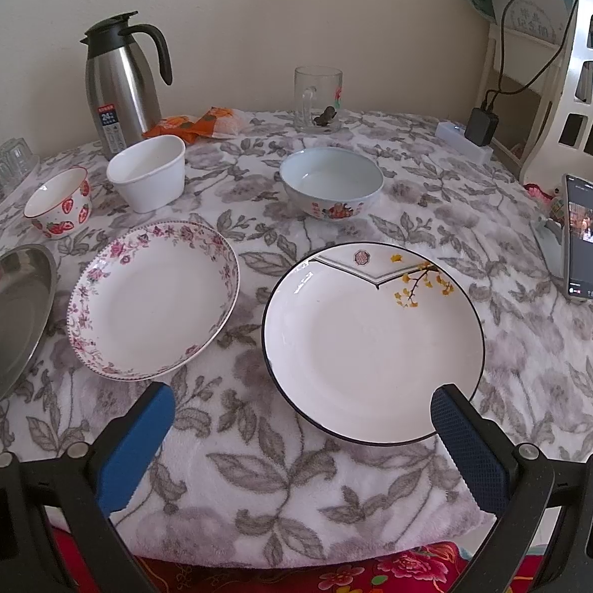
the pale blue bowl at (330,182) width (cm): 11.2
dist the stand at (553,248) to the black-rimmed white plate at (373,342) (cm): 33.0
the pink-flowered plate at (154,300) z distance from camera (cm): 27.8
